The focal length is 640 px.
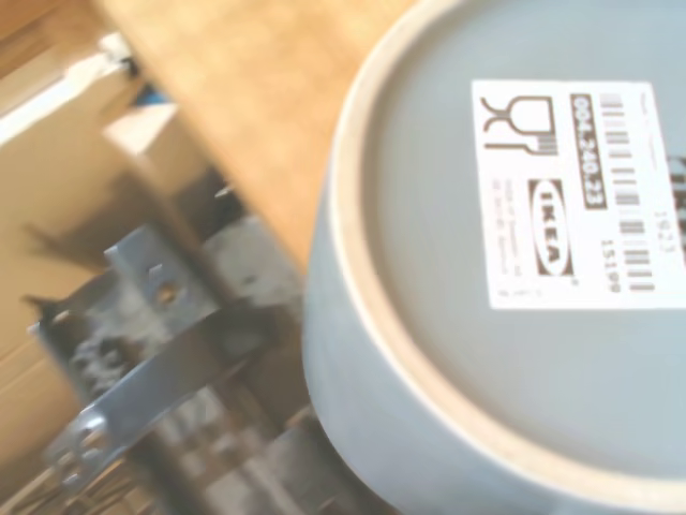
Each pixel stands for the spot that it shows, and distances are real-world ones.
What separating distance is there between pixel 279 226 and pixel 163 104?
76 millimetres

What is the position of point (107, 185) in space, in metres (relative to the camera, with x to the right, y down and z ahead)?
(-0.095, -0.030, 0.251)

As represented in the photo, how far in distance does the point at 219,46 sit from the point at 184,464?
144mm

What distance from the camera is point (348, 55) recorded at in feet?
0.59

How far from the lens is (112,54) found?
20.7cm

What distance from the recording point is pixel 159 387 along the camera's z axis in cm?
20.9

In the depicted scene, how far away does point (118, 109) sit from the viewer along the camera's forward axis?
0.715ft

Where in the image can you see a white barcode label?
[575, 194]

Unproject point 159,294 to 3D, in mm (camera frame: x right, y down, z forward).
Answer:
(-69, 12, 229)

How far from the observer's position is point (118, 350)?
0.777 feet

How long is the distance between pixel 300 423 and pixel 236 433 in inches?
0.92

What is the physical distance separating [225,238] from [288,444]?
0.08 meters

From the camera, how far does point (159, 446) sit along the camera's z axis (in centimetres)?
23.3

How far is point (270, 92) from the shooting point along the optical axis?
0.18m

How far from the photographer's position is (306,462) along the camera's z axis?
0.23 meters
